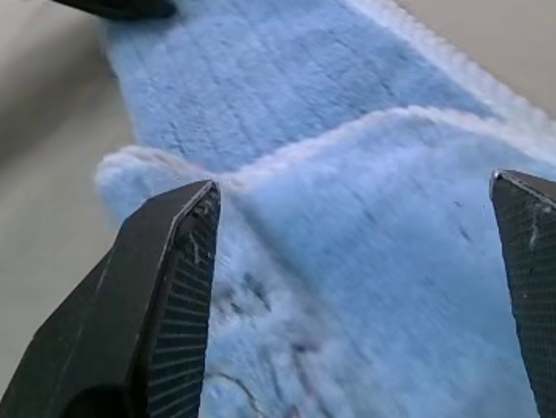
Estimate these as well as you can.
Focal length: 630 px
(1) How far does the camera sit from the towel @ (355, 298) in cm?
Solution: 14.5
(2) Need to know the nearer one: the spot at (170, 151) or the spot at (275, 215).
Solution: spot at (275, 215)
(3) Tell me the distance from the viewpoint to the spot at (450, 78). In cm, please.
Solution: 19.0
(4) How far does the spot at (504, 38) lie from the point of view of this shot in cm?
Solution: 19.9
